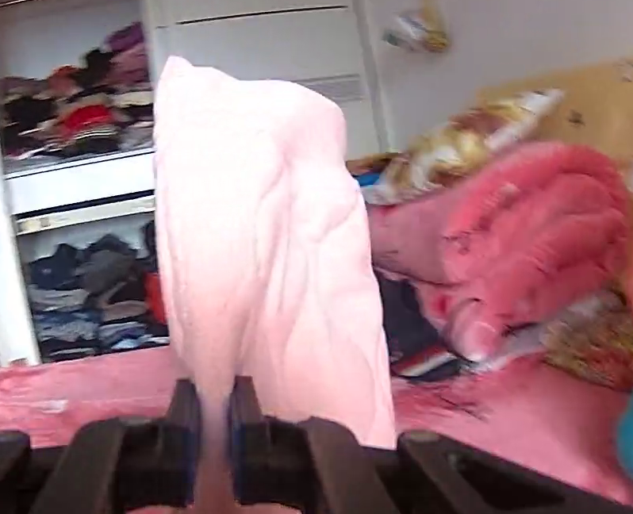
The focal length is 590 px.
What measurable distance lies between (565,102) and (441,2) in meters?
0.741

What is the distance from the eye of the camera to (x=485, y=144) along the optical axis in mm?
1101

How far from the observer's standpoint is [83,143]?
2273 mm

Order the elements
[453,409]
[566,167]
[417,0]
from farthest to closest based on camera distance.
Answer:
1. [417,0]
2. [566,167]
3. [453,409]

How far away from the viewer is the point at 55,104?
2.299 m

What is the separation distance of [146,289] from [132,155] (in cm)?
56.9

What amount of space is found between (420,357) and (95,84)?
196.9cm

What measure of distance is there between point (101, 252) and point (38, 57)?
0.968m

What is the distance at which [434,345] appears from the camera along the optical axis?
3.400 ft

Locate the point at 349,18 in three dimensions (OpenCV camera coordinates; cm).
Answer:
(16.5, -102.0, 240.7)

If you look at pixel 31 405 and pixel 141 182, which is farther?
pixel 141 182

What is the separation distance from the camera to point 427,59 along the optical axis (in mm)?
2002

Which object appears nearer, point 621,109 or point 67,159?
point 621,109

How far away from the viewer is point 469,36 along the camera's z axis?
171.4 cm

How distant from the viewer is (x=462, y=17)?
1718 millimetres

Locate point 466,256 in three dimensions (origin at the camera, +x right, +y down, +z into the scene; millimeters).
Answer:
(262, 0, 1005)

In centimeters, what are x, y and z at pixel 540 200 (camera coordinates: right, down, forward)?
(41.6, -10.2, 103.4)

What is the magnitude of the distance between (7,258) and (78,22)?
1.151 meters

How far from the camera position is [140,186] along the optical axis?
7.617 ft

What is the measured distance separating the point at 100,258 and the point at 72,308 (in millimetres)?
257

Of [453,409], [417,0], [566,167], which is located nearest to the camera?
[453,409]

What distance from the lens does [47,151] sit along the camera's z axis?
223.3cm

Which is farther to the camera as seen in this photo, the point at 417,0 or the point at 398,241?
the point at 417,0
